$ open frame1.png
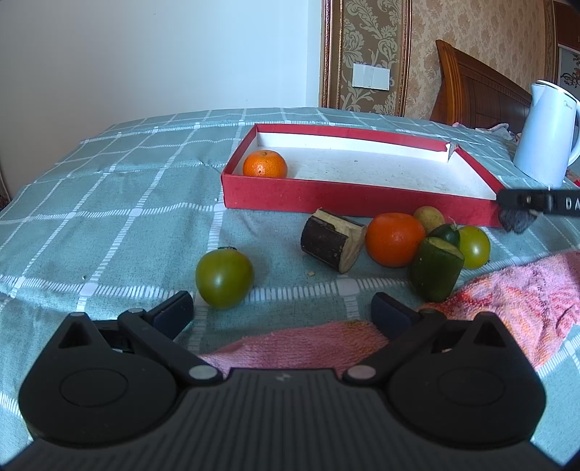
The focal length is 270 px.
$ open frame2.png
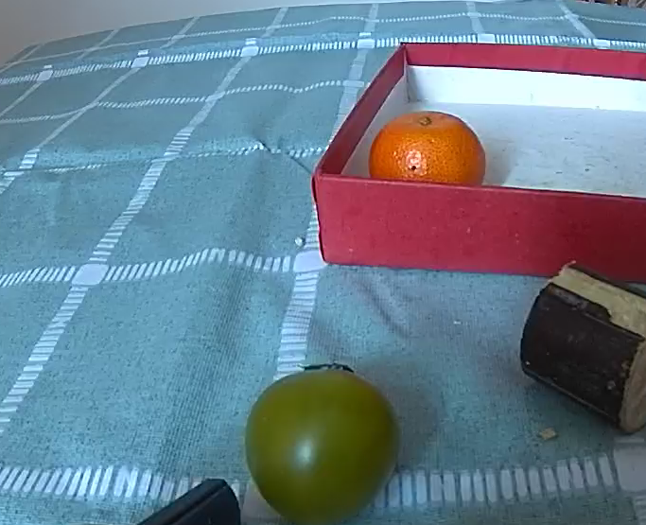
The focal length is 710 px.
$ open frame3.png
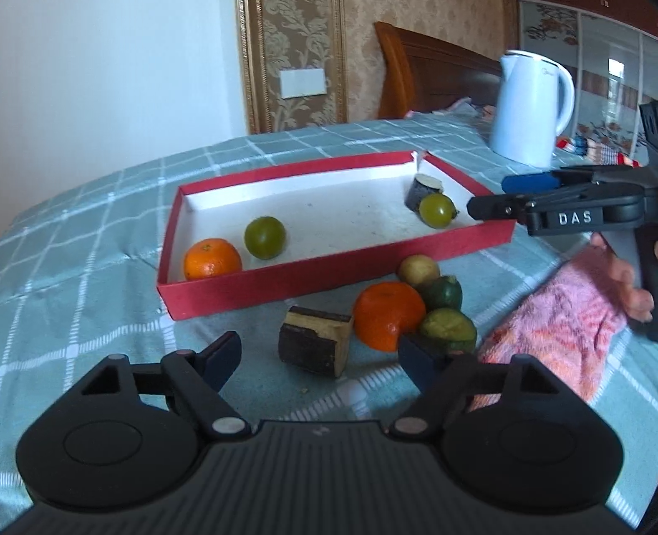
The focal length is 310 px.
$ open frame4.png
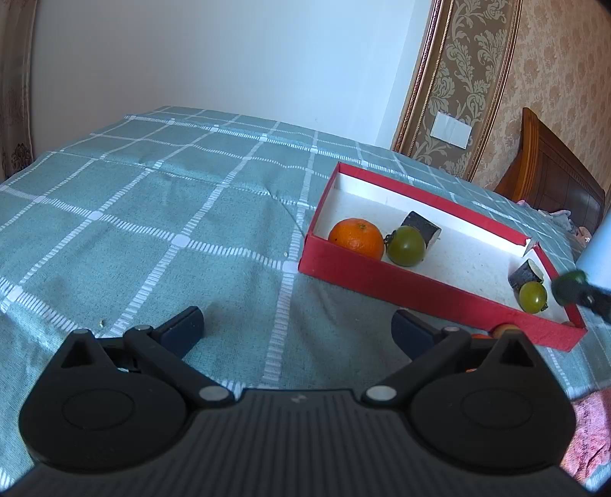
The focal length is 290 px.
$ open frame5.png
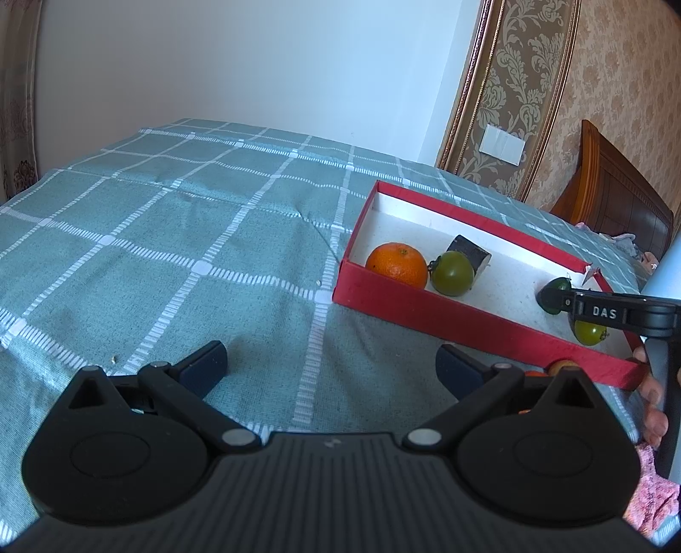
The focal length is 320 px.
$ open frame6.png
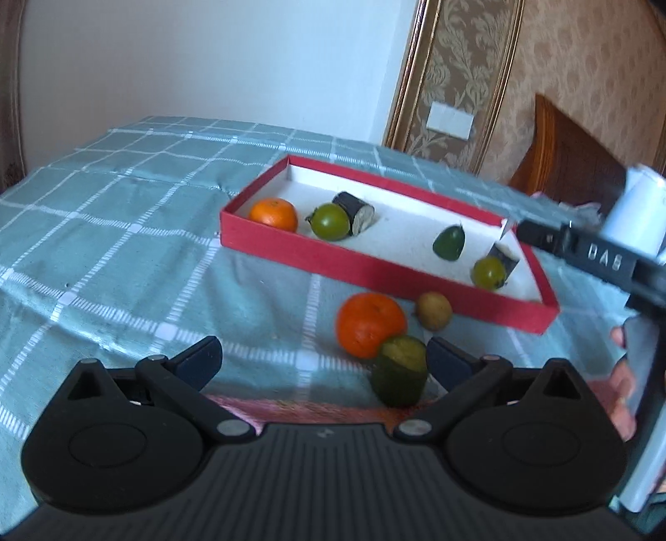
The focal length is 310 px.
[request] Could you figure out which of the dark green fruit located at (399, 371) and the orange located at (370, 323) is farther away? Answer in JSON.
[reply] {"answer": "orange"}
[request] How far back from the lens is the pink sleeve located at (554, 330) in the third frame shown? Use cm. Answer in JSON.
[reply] {"answer_cm": 16.3}
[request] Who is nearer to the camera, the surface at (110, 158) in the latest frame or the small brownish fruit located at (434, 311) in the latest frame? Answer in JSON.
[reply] {"answer": "small brownish fruit located at (434, 311) in the latest frame"}
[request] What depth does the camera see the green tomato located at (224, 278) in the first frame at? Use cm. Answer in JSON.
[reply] {"answer_cm": 13.8}
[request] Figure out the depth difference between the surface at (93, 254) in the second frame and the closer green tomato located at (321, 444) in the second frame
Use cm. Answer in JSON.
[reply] {"answer_cm": 13.3}
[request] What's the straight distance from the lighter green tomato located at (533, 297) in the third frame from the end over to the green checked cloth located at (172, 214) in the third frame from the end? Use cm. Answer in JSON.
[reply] {"answer_cm": 35.6}
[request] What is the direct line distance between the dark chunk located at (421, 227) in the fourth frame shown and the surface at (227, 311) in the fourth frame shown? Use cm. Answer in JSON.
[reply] {"answer_cm": 18.3}
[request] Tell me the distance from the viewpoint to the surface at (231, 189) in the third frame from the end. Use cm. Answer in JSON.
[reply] {"answer_cm": 28.5}
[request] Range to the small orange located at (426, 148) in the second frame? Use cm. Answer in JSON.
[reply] {"answer_cm": 24.6}
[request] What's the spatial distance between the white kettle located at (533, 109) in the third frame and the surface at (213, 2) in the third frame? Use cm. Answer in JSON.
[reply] {"answer_cm": 85.1}
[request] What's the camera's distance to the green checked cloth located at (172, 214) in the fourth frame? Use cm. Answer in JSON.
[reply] {"answer_cm": 22.7}
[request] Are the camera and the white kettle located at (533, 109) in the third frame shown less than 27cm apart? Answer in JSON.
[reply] {"answer": false}
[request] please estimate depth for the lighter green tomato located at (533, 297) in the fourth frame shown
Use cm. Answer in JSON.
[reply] {"answer_cm": 21.9}
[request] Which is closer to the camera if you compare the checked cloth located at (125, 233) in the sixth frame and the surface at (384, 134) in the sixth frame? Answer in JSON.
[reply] {"answer": "checked cloth located at (125, 233) in the sixth frame"}
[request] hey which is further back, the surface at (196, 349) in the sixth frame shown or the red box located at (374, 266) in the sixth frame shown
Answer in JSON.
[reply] {"answer": "red box located at (374, 266) in the sixth frame shown"}
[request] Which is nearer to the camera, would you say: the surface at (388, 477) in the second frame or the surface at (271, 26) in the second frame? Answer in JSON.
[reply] {"answer": "surface at (388, 477) in the second frame"}
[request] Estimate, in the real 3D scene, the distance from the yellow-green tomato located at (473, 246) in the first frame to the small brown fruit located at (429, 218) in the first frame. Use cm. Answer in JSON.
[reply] {"answer_cm": 4.5}
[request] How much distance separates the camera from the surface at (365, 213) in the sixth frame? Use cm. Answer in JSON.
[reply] {"answer_cm": 29.6}
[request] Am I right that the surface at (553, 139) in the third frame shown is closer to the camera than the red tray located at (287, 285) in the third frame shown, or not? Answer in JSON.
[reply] {"answer": false}
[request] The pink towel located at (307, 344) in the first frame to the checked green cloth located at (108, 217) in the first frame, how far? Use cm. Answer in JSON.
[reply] {"answer_cm": 22.4}
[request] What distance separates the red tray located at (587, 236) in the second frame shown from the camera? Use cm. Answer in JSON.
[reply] {"answer_cm": 21.0}
